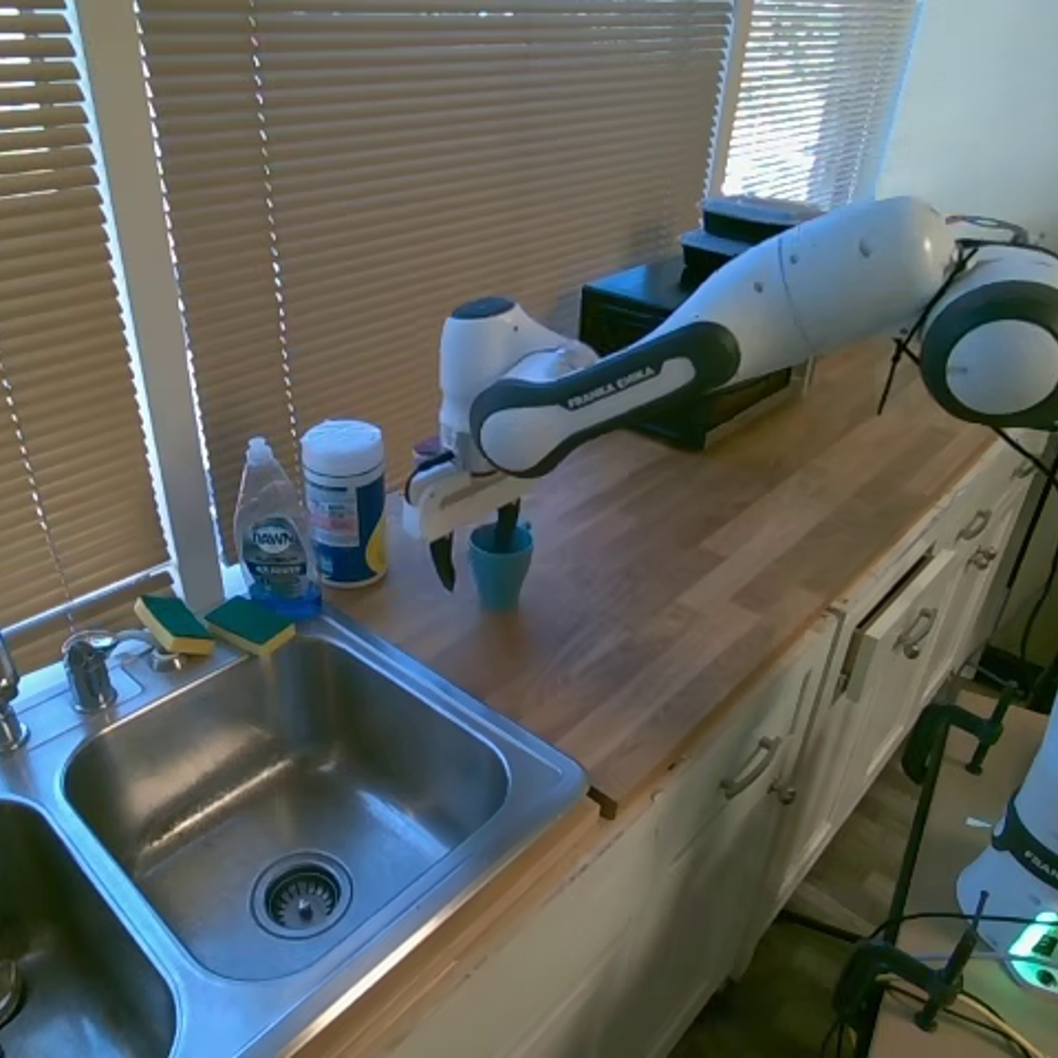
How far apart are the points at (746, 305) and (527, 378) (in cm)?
20.3
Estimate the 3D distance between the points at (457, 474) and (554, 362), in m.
0.179
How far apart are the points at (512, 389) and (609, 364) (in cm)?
9.4
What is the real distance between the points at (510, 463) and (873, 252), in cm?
34.3
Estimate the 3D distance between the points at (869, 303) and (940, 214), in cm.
7.9
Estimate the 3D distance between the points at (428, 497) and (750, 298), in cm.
38.8
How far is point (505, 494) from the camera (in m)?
1.058
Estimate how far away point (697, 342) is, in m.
0.736
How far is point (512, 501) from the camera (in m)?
1.085
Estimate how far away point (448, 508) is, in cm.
100.3
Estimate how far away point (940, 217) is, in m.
0.674
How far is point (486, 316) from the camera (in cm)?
89.1
